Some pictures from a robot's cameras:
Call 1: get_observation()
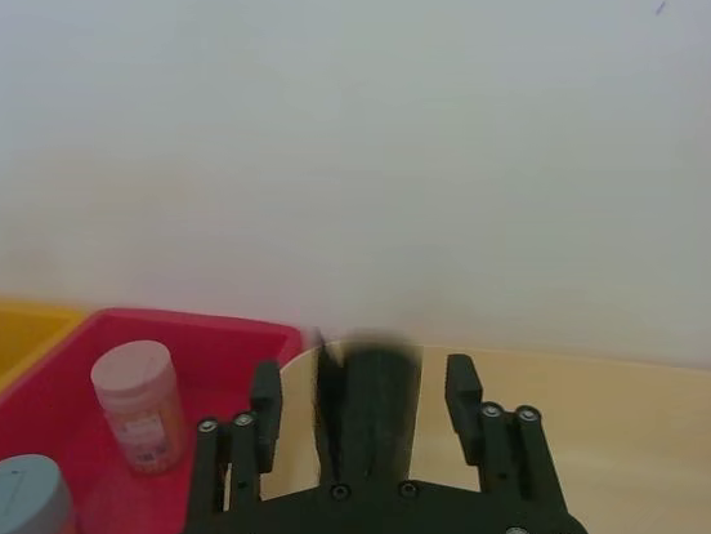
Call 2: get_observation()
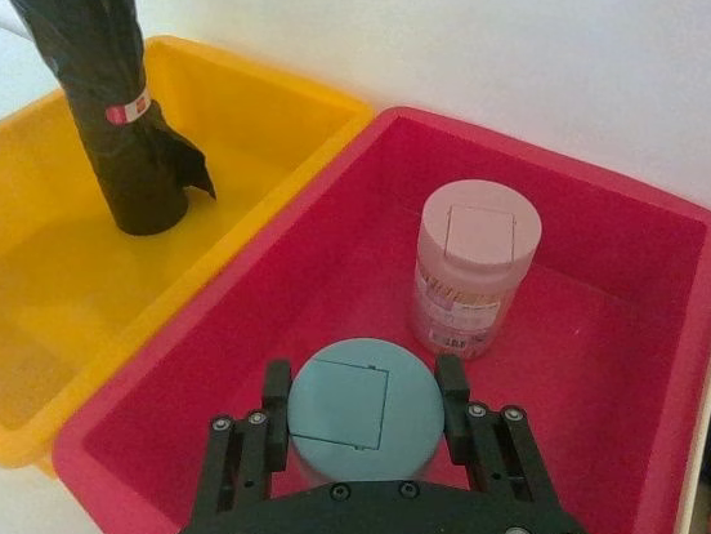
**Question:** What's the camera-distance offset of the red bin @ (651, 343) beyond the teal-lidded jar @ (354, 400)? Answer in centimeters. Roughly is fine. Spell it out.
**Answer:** six centimetres

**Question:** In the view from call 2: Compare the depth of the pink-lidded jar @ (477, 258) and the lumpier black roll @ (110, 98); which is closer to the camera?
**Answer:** the pink-lidded jar

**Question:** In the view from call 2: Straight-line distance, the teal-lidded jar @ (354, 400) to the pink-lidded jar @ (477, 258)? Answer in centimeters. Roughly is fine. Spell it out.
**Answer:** eight centimetres

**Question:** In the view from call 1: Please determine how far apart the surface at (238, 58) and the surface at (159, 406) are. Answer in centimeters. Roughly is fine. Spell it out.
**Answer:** twenty-three centimetres

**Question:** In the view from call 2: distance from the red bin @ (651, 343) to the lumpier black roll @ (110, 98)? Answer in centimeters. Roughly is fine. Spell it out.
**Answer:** twenty-seven centimetres

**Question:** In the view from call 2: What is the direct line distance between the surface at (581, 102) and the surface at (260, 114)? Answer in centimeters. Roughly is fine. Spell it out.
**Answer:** nineteen centimetres

